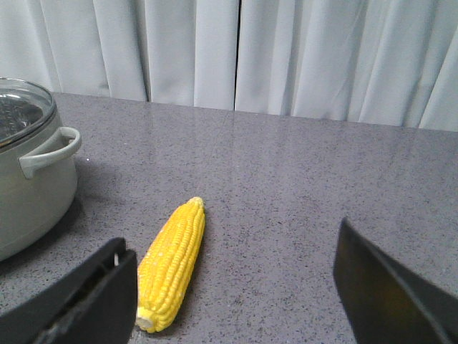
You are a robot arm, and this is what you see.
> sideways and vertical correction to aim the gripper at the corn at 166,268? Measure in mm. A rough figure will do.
left 61, down 137
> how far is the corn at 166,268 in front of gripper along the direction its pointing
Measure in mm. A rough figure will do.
177
